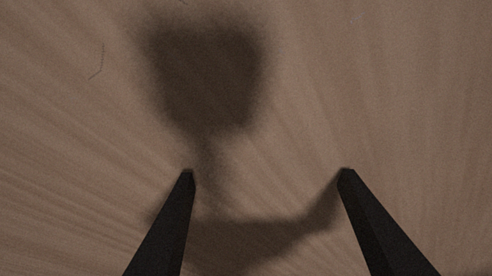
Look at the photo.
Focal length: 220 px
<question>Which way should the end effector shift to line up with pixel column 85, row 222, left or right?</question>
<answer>left</answer>
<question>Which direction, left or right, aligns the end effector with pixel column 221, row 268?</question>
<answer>left</answer>
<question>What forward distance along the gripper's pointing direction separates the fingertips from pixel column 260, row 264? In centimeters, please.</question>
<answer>0.9</answer>
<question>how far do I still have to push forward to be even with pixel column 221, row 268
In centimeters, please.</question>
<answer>1.1</answer>
